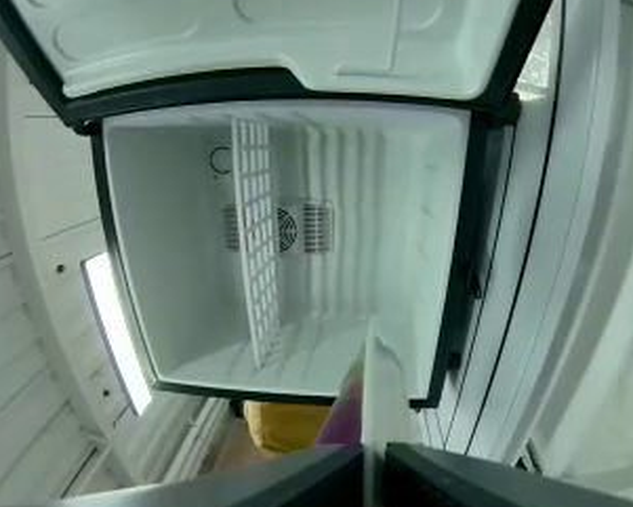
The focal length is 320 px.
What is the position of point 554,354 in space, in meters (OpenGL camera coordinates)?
(0.217, -0.090, -0.232)

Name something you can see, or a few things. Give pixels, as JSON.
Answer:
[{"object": "thin plate", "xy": [373, 419]}]

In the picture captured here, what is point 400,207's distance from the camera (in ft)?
1.771

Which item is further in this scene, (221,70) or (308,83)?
(221,70)

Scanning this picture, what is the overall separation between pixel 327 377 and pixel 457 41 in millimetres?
439

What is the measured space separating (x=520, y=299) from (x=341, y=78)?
24.7cm

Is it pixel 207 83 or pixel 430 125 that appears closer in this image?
pixel 207 83

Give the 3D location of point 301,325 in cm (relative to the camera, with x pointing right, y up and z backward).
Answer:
(-3.0, -13.5, -60.0)

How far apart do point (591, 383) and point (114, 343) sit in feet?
7.942

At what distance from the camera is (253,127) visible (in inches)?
16.93

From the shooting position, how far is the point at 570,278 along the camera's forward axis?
20.3cm

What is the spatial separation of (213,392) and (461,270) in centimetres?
40.2

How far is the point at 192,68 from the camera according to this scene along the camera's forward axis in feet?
0.856

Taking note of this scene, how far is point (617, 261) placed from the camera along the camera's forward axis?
0.316 m

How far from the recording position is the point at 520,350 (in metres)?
0.252

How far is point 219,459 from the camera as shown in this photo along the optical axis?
3.002m

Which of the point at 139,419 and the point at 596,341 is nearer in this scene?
the point at 596,341

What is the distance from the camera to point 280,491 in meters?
0.069
